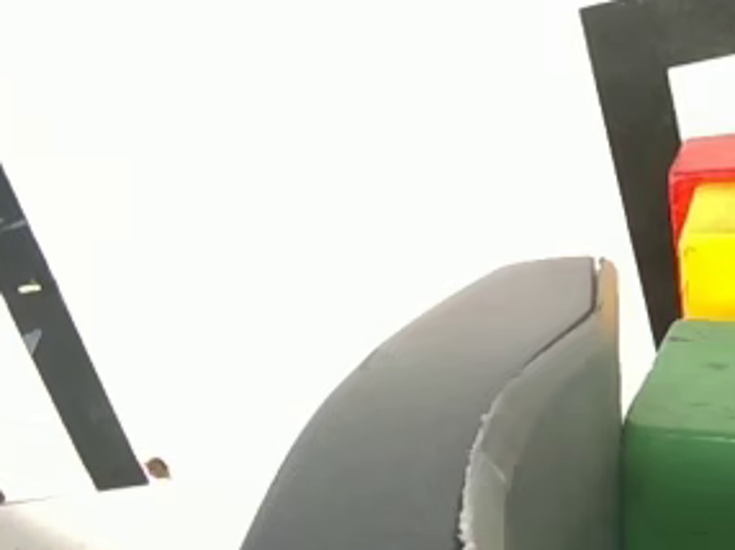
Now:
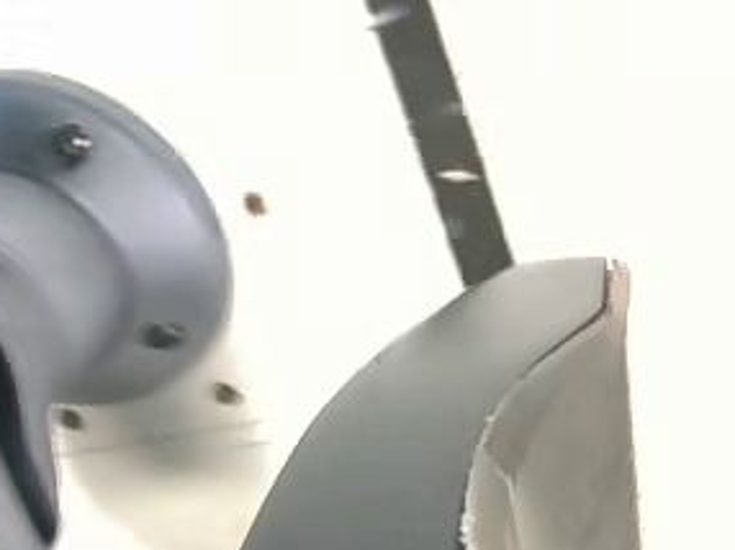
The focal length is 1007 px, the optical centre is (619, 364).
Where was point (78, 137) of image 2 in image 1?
out of view
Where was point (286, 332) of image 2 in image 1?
out of view
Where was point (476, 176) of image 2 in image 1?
[49, 289]
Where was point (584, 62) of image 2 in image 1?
[123, 185]
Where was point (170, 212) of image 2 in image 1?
out of view
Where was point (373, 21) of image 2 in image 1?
out of view
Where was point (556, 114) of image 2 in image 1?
[106, 233]
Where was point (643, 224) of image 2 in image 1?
[204, 343]
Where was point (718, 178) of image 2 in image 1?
[265, 300]
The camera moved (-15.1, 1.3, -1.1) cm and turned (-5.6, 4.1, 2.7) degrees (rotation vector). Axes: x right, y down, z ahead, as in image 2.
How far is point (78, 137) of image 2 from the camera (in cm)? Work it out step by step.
Same point in image 1: out of view, so can't triangulate
Depth by eye ≈ 27.7 cm
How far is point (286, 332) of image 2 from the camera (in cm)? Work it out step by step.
Same point in image 1: out of view, so can't triangulate
Depth by eye ≈ 32.0 cm
